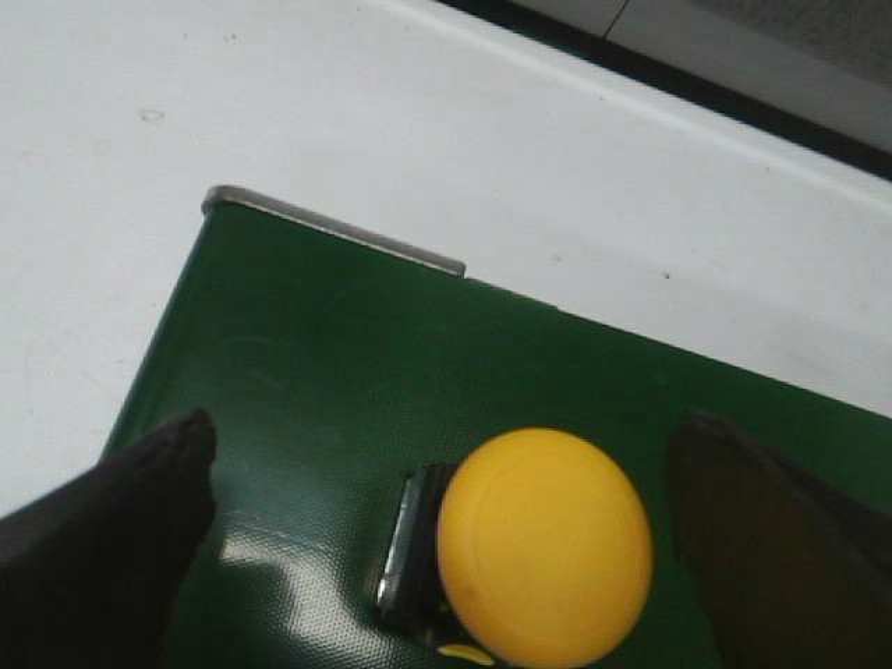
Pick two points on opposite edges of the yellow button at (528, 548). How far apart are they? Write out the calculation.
Actual size ~ 3.9 cm
Endpoints: (438, 548), (651, 548)
Size in pixels = 651 - 438 = 213 px
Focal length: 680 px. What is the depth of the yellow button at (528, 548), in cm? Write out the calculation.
Depth = focal length * actual size / size in pixels = 680 * 3.9 / 213 = 12.5 cm
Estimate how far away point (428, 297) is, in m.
0.206
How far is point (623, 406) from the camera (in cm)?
21.0
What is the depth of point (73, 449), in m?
0.229
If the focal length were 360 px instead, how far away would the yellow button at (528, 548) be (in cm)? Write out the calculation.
Depth = focal length * actual size / size in pixels = 360 * 3.9 / 213 = 6.6 cm
